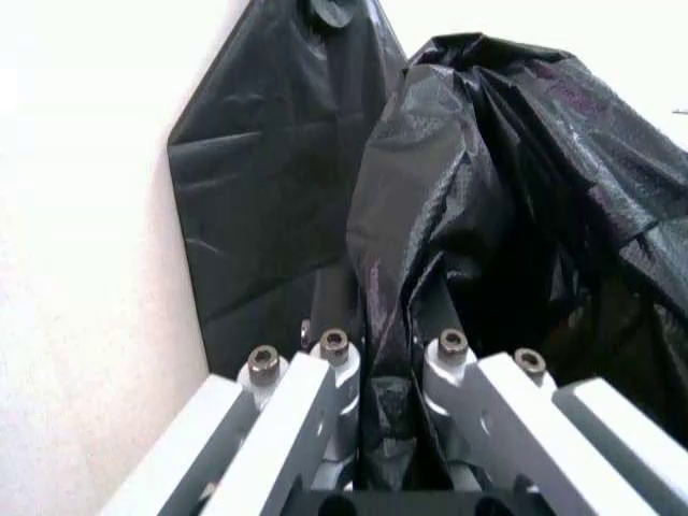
Where along the depth axis is the point at [26, 243], counting from the camera?
=> Depth: 25 cm.
Tell me how far into the scene the point at [562, 235] sits, measured from the camera.
=> The point at [562, 235] sits about 13 cm away.
What's the distance to the point at [540, 99] from the camera position?
=> Somewhere near 13 cm.
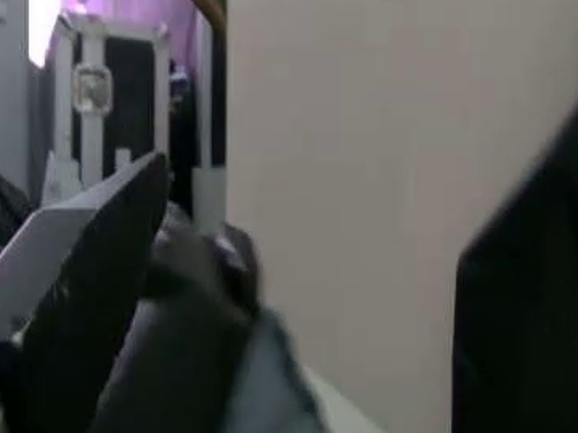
Where along the depth axis is the point at [349, 329], counting from the camera?
=> Depth: 60 cm.
Tell me how far into the scene the point at [350, 424] sits, measured from the camera.
=> The point at [350, 424] sits about 61 cm away.
What's the distance to the point at [93, 172] from the camera position?
=> Somewhere near 122 cm.
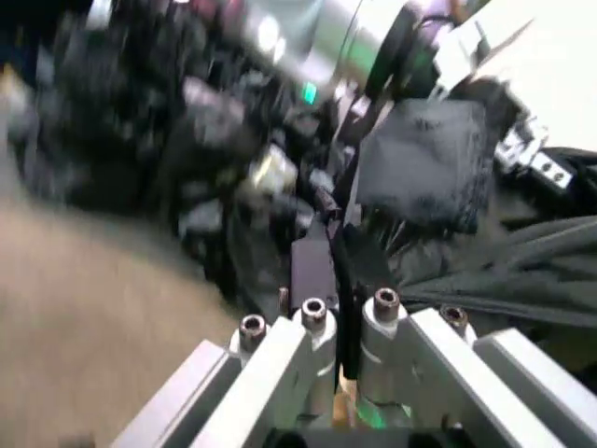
Where along the depth axis is the point at [285, 27], counting from the camera?
=> Depth: 27 cm.
Tell me how far into the scene the point at [430, 66] sits, measured from the camera.
=> The point at [430, 66] sits about 24 cm away.
What's the distance to the point at [242, 306] from the camera position?
=> Somewhere near 68 cm.
